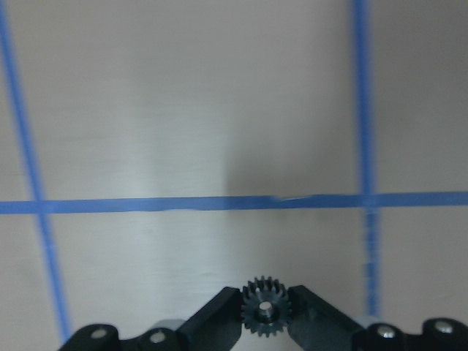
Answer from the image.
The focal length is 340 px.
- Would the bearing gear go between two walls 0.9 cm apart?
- Nope
